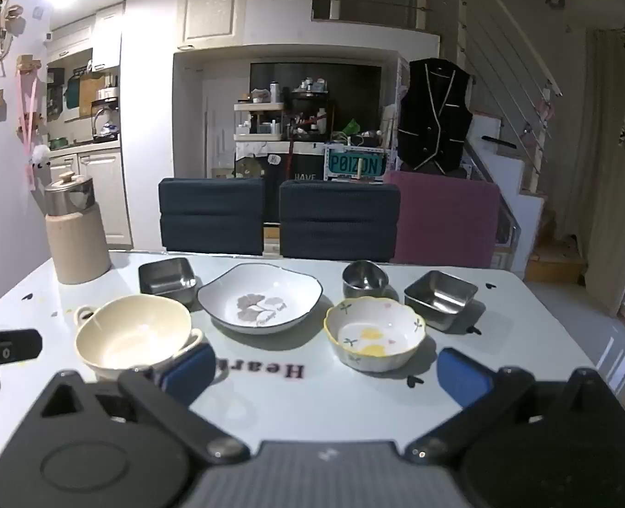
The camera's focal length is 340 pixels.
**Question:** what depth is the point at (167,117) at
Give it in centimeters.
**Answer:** 201.2 centimeters

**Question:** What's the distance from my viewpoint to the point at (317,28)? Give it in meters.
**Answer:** 1.743 meters

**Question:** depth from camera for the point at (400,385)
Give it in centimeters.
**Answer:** 42.7 centimeters

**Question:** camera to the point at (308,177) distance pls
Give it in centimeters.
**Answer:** 221.9 centimeters

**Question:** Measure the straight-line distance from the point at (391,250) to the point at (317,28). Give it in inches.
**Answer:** 59.2 inches

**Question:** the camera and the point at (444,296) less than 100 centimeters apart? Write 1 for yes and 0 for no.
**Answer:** 1

